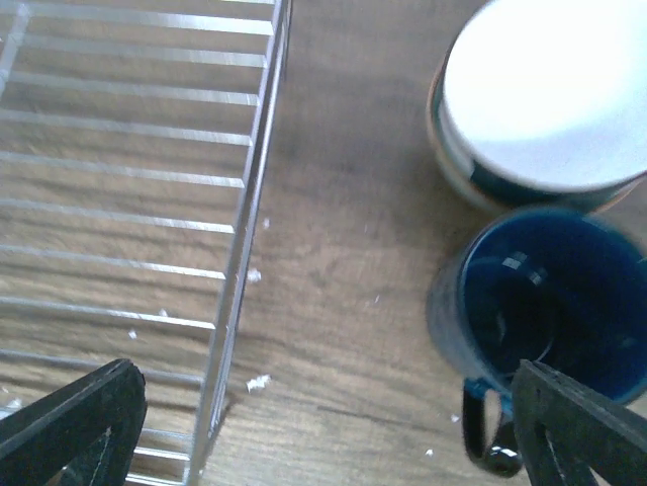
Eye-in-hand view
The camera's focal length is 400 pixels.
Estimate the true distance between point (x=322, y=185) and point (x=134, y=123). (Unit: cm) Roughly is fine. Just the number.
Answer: 15
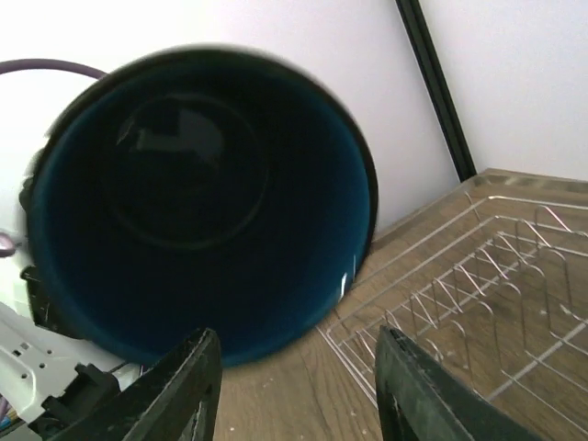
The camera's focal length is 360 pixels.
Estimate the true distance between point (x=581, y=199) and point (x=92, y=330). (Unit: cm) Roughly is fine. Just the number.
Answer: 65
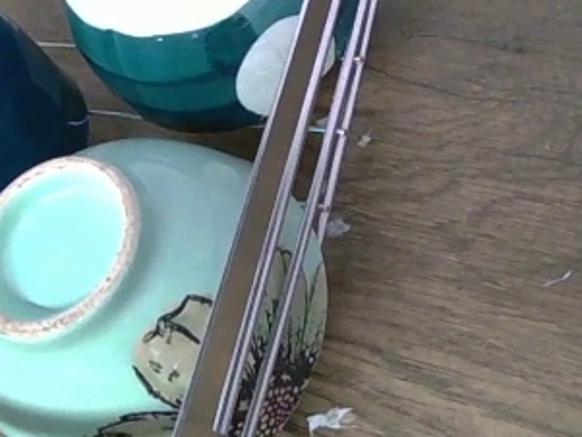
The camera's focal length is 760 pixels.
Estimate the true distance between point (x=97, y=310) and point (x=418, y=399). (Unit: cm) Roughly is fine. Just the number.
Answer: 11
